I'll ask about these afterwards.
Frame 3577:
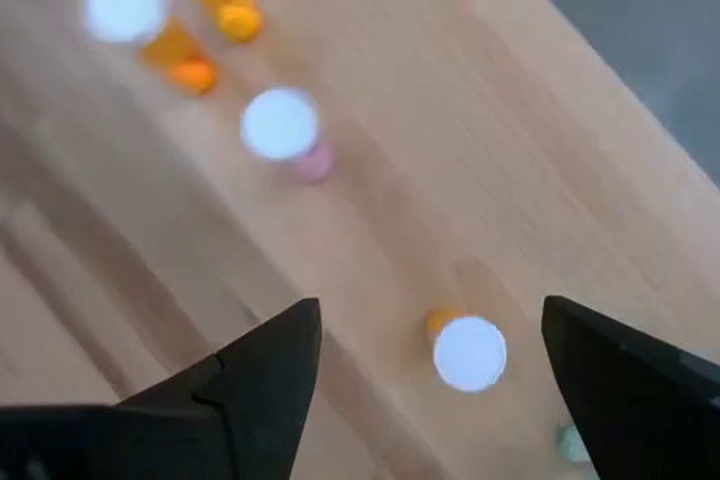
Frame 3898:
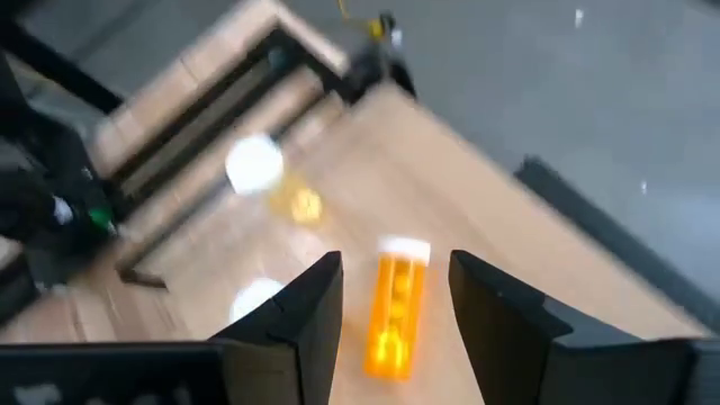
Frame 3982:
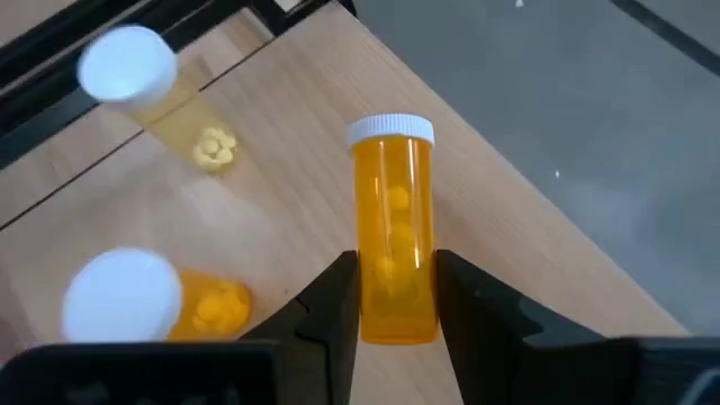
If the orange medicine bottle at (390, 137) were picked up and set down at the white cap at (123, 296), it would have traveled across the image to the left.
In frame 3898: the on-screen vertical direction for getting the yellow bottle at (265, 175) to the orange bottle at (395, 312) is down
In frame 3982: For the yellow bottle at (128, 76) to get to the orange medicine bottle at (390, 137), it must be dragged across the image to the right.
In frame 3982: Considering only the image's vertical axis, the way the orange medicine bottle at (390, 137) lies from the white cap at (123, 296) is up.
